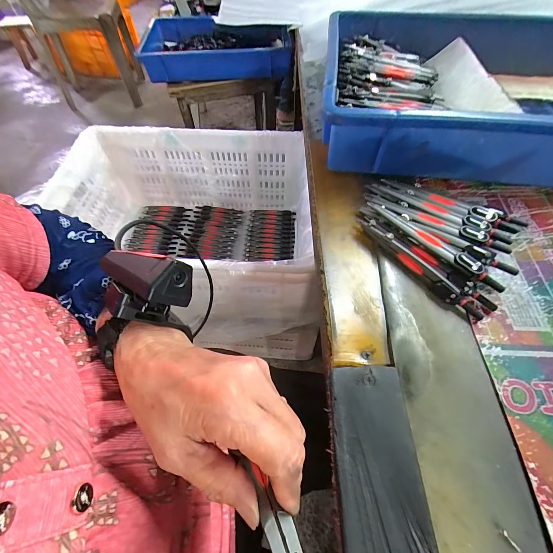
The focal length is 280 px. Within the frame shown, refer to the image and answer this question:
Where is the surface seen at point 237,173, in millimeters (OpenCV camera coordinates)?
(-91, -239, 659)

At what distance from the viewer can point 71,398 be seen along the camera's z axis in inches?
6.48

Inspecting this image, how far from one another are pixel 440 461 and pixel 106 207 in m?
0.709

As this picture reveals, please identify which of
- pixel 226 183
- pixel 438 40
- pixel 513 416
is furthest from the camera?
pixel 226 183

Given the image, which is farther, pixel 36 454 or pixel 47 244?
pixel 47 244

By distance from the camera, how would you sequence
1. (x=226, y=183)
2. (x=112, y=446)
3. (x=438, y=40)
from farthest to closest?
(x=226, y=183), (x=438, y=40), (x=112, y=446)

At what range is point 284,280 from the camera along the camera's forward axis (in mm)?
434

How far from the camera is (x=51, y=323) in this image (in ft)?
0.591

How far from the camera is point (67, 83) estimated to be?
167.6 cm

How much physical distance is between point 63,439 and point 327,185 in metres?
0.312

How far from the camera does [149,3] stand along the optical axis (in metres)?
1.399

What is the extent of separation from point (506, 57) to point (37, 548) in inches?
27.88

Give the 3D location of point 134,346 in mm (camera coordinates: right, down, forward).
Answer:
(-89, 44, 176)

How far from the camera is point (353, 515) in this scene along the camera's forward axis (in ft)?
0.536

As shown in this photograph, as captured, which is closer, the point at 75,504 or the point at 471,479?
the point at 75,504

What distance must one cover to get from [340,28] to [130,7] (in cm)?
185.1

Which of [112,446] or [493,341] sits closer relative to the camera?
[112,446]

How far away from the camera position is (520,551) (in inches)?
6.27

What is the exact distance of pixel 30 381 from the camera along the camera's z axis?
0.496 ft

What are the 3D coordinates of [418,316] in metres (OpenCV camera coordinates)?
(0.117, 0.033, 0.232)

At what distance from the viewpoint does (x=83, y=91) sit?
71.27 inches

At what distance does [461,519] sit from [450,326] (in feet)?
0.412

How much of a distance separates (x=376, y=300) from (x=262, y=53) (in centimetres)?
76.4
